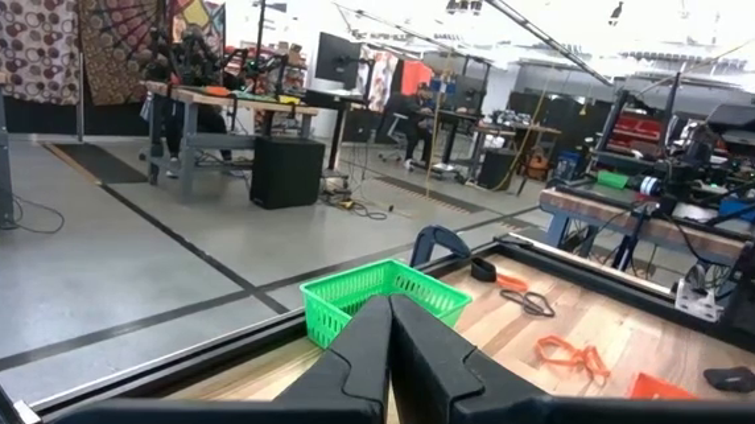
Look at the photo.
Q: In the photo, is the orange basket @ (654, 388) right or left of the green basket @ (386, 282)?
A: right
Q: To steer the gripper toward the orange basket @ (654, 388), which vertical direction in the image is correct?
A: down
Q: can you tell me if the green basket @ (386, 282) is down or up from the orange basket @ (654, 388) in the picture?
A: up
